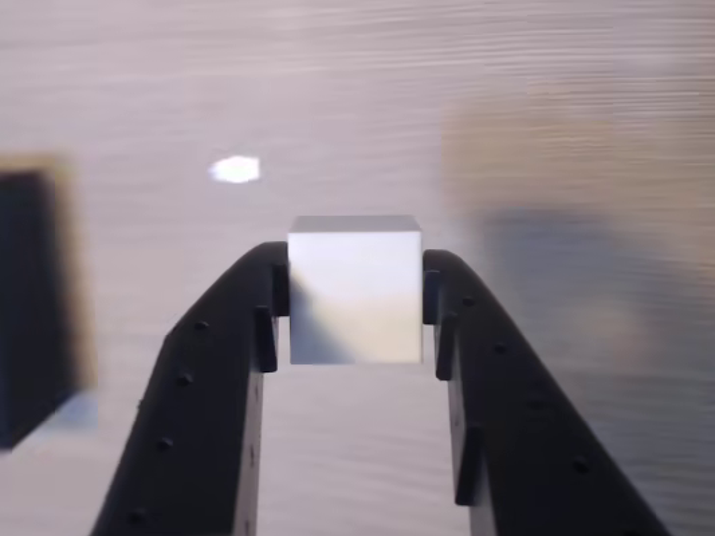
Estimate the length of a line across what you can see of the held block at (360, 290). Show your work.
Real size ≈ 3.3 cm
Opposite edges: (290, 290), (421, 290)
Apparent size = 421 - 290 = 131 px
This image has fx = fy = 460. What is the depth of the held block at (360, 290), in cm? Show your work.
Distance from the camera = focal length * real size / apparent size = 460 * 3.3 / 131 = 11.6 cm
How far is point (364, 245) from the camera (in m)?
0.12
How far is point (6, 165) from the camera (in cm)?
22.6
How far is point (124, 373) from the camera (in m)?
0.23
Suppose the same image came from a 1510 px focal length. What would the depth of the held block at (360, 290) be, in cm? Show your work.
Distance from the camera = focal length * real size / apparent size = 1510 * 3.3 / 131 = 38.0 cm
